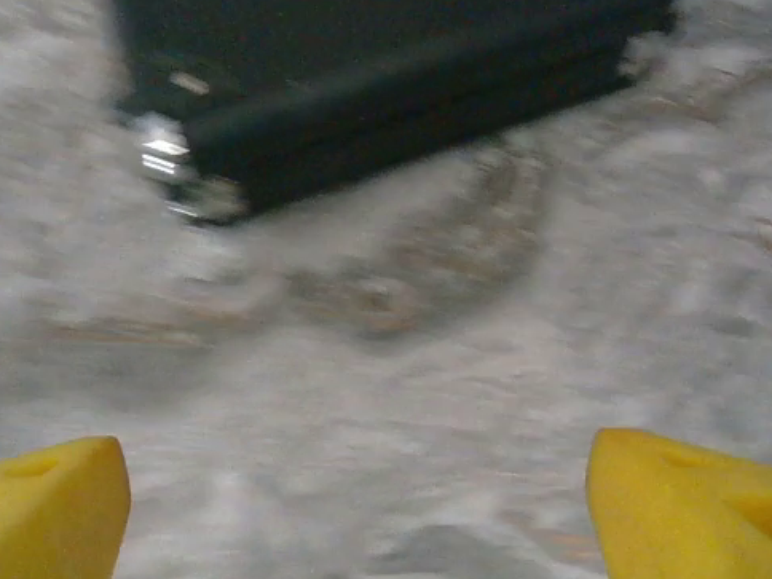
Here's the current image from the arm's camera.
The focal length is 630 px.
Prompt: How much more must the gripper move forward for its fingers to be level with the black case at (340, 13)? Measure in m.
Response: About 0.155 m.

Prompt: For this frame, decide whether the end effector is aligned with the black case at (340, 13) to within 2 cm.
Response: No.

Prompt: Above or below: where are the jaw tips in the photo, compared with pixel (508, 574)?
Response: Above.

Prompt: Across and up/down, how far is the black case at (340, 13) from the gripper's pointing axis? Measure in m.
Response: Left 0.004 m and up 0.048 m.

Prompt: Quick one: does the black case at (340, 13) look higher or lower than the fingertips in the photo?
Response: Higher.

